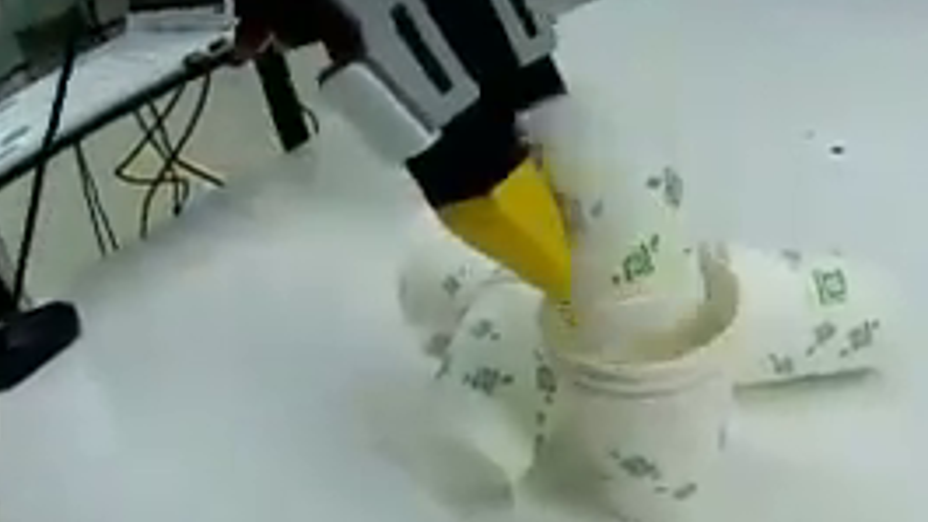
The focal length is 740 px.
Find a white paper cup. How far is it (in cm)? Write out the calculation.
Position in the image: (642, 429)
Endpoints: (561, 401), (729, 386)
Apparent size = √((729 - 561)² + (401 - 386)²) = 169 px
True size ≈ 6.3 cm
Distance from the camera = focal length × true size / apparent size = 740 × 6.3 / 169 = 27.6 cm
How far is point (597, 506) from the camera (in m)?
0.30
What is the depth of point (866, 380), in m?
0.33
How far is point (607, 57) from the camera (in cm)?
83.6
